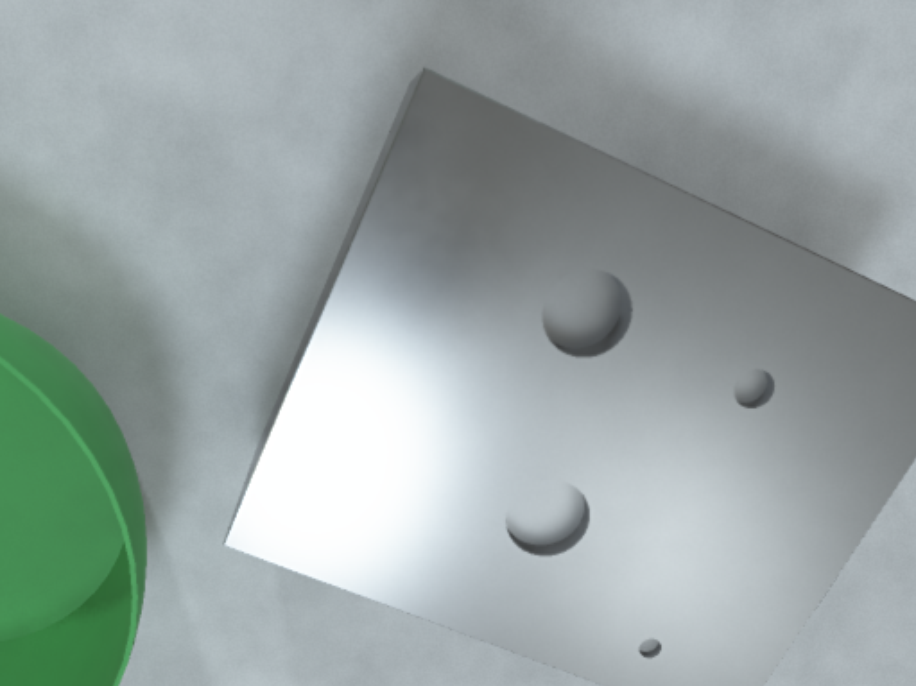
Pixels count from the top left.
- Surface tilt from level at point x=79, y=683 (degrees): 75
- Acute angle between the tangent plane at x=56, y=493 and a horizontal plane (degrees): 0
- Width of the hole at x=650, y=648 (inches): 0.3
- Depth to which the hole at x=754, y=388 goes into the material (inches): 0.2
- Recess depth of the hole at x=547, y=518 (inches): 0.3
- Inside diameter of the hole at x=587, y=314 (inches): 1.0
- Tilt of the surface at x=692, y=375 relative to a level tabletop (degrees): 0
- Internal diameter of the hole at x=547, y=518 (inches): 1.0
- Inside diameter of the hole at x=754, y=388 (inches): 0.5
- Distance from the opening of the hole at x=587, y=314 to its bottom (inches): 0.4
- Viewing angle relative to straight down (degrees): 15
